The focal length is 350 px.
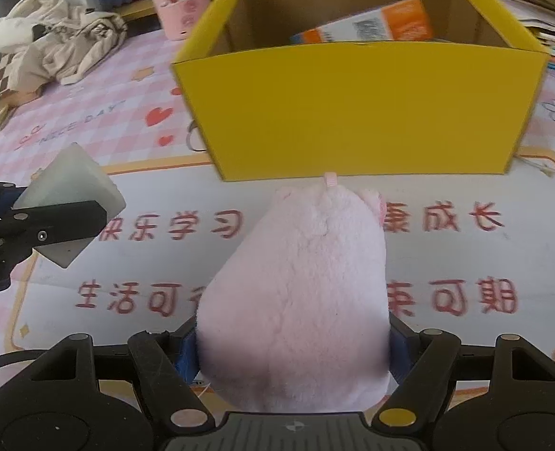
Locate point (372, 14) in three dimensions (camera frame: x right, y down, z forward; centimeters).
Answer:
(7.2, -16.5, 23.4)

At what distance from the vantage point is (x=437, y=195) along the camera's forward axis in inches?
9.82

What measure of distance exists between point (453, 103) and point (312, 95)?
0.092 metres

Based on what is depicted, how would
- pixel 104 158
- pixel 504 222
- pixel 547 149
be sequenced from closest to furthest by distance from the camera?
pixel 504 222 < pixel 547 149 < pixel 104 158

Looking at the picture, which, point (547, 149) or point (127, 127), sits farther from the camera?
point (127, 127)

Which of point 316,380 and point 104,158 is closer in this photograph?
point 316,380

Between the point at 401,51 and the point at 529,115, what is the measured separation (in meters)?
0.109

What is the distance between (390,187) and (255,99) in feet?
0.396

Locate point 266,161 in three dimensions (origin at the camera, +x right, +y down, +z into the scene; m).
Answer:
(-0.009, -0.049, 0.267)

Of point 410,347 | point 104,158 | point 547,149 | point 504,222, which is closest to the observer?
point 410,347

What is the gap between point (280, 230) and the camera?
11.7 centimetres

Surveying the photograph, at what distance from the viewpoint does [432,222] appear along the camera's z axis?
0.238m

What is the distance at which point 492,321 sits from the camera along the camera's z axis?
0.191 m

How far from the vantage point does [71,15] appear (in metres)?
0.477

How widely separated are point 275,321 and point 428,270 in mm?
159

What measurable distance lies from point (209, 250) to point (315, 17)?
286mm

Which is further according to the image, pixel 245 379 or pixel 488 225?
pixel 488 225

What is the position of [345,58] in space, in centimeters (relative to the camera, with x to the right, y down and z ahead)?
(3.8, -9.5, 18.3)

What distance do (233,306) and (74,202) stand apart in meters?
0.107

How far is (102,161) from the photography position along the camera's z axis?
0.347 metres

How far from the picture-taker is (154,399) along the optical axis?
2.40 inches

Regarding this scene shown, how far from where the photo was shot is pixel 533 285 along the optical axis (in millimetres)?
195

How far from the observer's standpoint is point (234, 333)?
0.099 m
